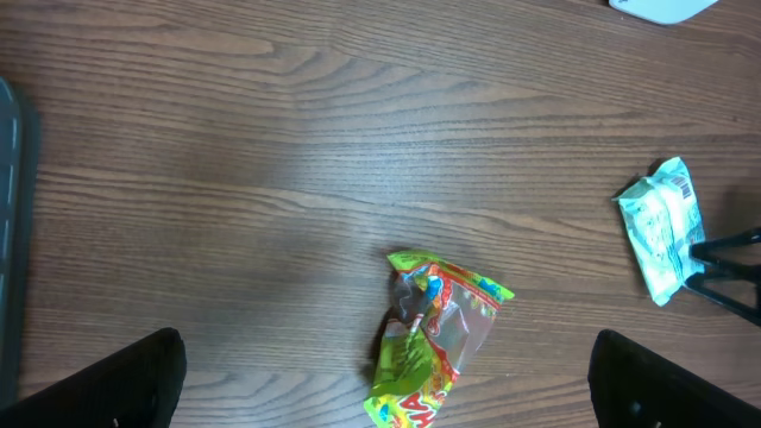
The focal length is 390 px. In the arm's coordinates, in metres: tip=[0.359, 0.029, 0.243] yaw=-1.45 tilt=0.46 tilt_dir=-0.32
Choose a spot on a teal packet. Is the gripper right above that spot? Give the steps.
Teal packet: pixel (659, 201)
Going straight down, the gripper lands at: (321, 241)
Offset right in the image: about 0.333 m
Offset up in the image: about 0.039 m
Image right, in the arm's axes = (cos(yaw), sin(yaw)) = (cos(-1.45), sin(-1.45)) = (0.121, -0.993)
Image up, in the arm's axes = (-sin(yaw), cos(yaw)) = (0.993, 0.121)
Move = offset right * image right + offset up * image up = 0.333 * (0.121, -0.993) + 0.039 * (0.993, 0.121) = (0.079, -0.326) m
New position = tip + move = (0.359, 0.029) + (0.079, -0.326) = (0.438, -0.297) m
Length of the move = sqrt(0.079^2 + (-0.326)^2) = 0.335 m
Lined up (within 0.02 m)? 0.335 >= 0.02, so no
